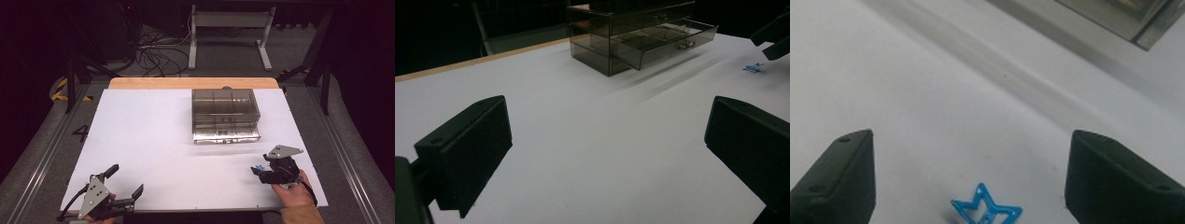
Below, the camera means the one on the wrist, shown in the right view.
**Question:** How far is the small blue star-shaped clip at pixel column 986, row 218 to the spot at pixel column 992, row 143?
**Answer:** Around 3.4cm.

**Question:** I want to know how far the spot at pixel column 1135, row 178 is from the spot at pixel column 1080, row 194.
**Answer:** Around 2.3cm.

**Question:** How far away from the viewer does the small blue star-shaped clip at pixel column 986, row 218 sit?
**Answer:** Around 13.8cm.

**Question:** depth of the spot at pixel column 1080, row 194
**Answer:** Around 9.9cm.

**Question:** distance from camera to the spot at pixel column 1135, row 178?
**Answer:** Around 7.9cm.

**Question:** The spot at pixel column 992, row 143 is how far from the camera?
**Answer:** Around 15.5cm.

